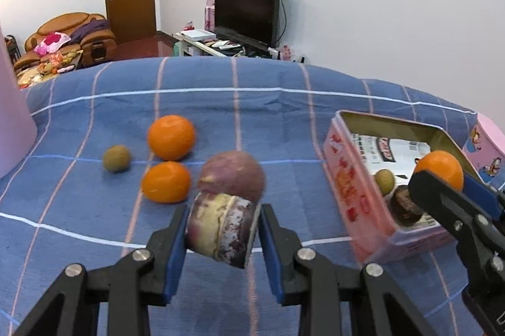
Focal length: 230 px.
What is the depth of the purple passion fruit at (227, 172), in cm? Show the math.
Actual span ≈ 4.7 cm
Edges: (202, 167), (266, 180)
Span in pixels = √((266 - 202)² + (180 - 167)²) = 65 px
Depth = focal length × actual span / span in pixels = 230 × 4.7 / 65 = 16.6 cm
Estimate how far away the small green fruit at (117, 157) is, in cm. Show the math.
Actual span ≈ 2.7 cm
Edges: (117, 144), (117, 173)
Span in pixels = 173 - 144 = 29 px
Depth = focal length × actual span / span in pixels = 230 × 2.7 / 29 = 21.4 cm
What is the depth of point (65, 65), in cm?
147.4
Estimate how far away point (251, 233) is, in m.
0.093
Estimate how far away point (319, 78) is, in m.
0.263
